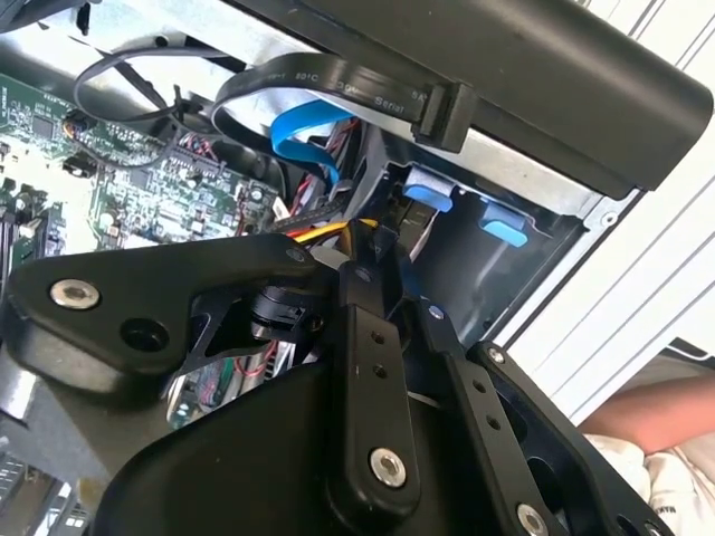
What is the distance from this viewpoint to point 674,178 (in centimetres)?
32.4

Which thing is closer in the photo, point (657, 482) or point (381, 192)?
point (381, 192)

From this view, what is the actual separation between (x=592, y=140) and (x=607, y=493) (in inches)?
3.64

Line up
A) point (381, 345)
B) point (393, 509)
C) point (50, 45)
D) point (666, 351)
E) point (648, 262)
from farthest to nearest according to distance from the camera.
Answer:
point (666, 351), point (648, 262), point (50, 45), point (381, 345), point (393, 509)

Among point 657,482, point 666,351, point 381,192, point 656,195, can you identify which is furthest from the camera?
point 666,351

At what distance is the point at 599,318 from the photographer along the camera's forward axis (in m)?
0.397

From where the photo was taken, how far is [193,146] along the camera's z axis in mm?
271

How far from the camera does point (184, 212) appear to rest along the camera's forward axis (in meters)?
0.298

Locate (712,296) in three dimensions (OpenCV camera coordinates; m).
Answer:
(0.315, 0.026, 0.388)

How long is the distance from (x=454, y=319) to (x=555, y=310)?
0.222 metres

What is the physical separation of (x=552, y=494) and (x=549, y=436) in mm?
11

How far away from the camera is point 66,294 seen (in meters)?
0.067

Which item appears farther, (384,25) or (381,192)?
(381,192)

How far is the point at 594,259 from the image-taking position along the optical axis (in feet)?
1.184

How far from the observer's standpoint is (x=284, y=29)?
0.109 metres

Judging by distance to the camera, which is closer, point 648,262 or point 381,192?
point 381,192

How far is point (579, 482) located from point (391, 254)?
8.2 centimetres

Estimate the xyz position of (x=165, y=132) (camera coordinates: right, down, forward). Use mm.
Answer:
(-119, -84, 274)

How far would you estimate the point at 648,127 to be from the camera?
12.5 cm

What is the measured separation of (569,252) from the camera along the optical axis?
0.150 metres

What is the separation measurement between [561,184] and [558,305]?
284mm

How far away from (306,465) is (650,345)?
459mm

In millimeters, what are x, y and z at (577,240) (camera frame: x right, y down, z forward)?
(74, -9, 147)
